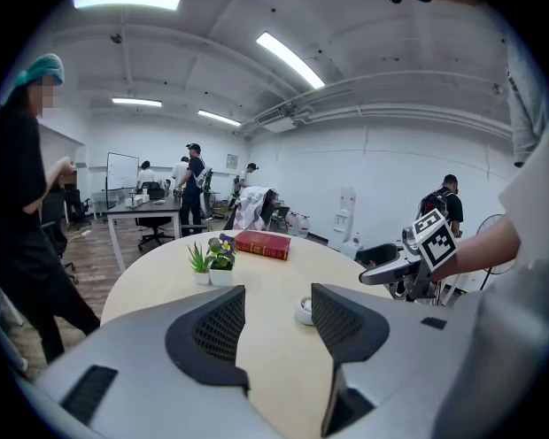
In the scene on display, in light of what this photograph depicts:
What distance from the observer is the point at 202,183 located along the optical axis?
217.9cm

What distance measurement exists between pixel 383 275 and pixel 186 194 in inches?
105.60

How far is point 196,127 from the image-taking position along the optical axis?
150.07 inches

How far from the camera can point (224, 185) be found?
198.95 inches

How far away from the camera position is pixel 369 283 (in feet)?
0.667

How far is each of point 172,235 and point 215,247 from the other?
243.5cm

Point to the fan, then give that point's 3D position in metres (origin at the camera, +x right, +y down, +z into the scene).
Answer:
(304, 309), at (0.071, 0.217, 0.283)

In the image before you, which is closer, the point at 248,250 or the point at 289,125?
the point at 248,250

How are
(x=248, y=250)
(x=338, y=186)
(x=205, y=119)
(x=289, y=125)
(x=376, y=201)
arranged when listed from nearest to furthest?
1. (x=248, y=250)
2. (x=376, y=201)
3. (x=338, y=186)
4. (x=289, y=125)
5. (x=205, y=119)

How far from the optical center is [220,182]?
4.938 metres

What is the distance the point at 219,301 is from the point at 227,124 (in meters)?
5.638

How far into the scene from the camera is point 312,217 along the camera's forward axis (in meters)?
3.225

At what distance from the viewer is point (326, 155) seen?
2916mm

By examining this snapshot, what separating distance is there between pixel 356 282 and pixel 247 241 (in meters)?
0.513

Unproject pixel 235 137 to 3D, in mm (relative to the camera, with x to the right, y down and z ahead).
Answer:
(-1560, -3302, 4792)

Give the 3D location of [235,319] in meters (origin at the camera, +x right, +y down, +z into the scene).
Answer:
(-0.025, 0.064, 0.072)

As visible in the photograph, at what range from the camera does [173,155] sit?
11.872 feet

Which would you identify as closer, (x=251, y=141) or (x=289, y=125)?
(x=289, y=125)
